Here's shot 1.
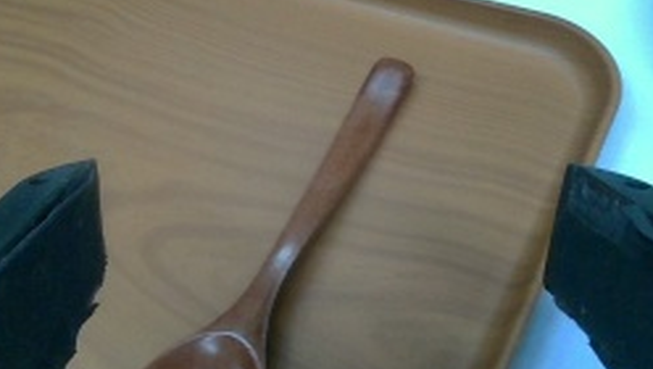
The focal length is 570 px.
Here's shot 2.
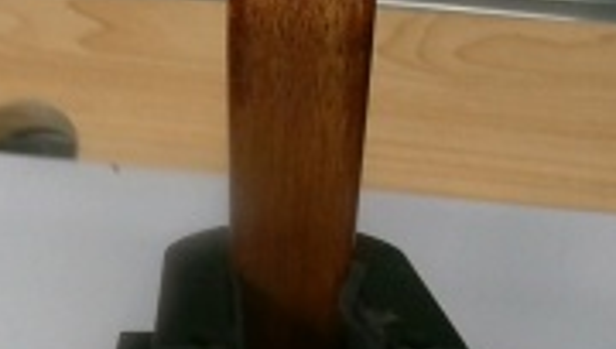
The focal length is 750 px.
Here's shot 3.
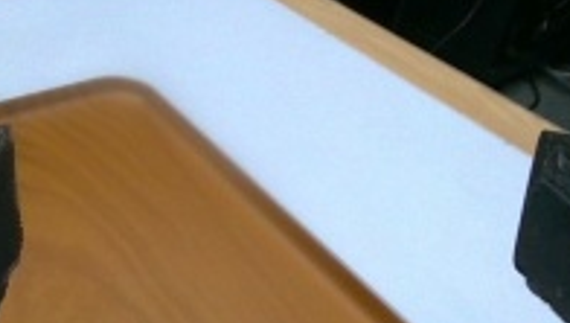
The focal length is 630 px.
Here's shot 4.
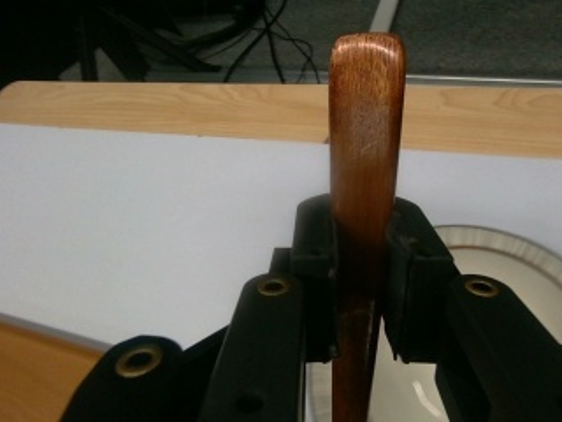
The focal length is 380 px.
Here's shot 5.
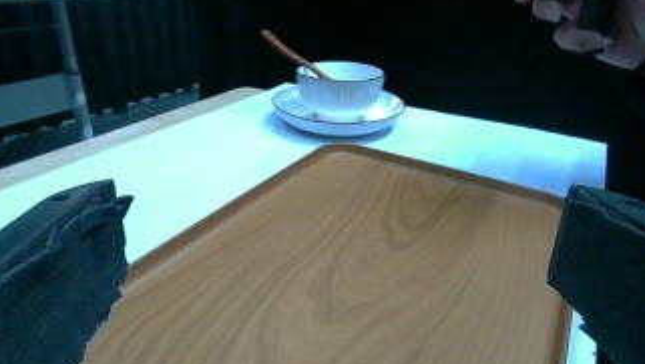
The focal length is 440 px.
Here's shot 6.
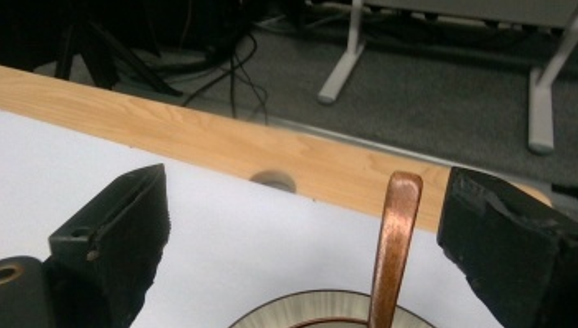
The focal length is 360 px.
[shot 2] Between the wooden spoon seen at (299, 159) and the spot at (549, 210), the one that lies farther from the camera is the spot at (549, 210).
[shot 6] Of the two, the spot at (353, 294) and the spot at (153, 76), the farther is the spot at (153, 76).
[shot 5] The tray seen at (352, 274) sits 31.9 centimetres from the camera.
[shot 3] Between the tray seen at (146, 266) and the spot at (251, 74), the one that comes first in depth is the tray seen at (146, 266).
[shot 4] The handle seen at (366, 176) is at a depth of 7.6 centimetres.
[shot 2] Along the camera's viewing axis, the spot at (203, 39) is 31.0 centimetres out.
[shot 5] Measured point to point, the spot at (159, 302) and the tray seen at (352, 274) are 13.5 centimetres apart.
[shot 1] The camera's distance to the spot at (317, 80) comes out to 22.9 centimetres.
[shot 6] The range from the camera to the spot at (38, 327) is 4.7 centimetres.
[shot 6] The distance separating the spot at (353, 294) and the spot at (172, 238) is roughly 15.4 centimetres.
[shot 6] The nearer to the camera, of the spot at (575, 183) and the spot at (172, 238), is the spot at (172, 238).
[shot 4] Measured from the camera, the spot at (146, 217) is 37.4 centimetres away.
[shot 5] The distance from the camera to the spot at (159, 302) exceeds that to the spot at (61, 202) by 20.2 centimetres.
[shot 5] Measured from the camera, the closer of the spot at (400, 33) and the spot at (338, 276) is the spot at (338, 276).
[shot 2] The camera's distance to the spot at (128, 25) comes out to 31.3 centimetres.
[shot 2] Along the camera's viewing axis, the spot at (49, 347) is 21.1 centimetres out.
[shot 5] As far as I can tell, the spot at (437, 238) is 36.7 centimetres from the camera.
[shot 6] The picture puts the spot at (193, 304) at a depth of 25.4 centimetres.
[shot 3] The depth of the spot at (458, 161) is 48.0 centimetres.
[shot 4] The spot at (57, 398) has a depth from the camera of 30.3 centimetres.
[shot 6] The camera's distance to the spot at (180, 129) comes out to 42.3 centimetres.
